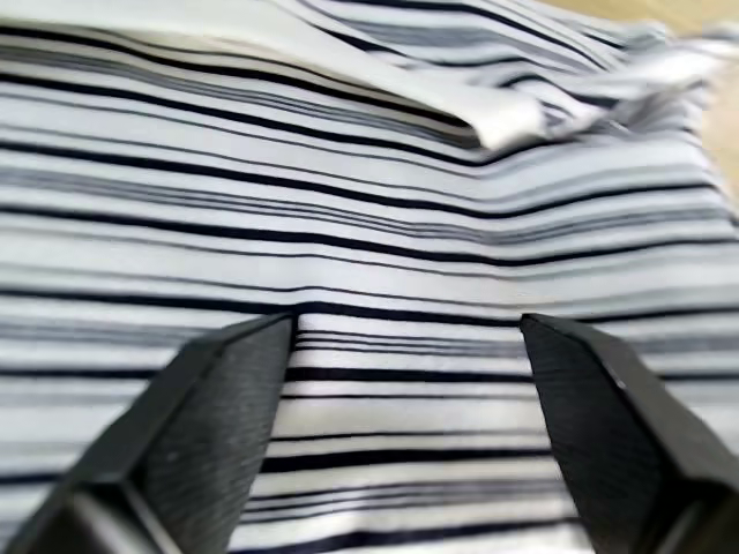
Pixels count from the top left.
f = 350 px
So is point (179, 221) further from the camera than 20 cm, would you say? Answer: Nope
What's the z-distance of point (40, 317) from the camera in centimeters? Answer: 8.9 cm
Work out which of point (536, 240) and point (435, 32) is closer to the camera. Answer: Point (536, 240)
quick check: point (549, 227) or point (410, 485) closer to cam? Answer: Point (410, 485)
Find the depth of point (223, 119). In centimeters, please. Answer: 12.0 cm
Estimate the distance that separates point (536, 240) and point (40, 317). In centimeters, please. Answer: 15.3 cm
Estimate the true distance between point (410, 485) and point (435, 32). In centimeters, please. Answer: 17.5 cm
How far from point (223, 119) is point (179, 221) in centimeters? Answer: 4.1 cm
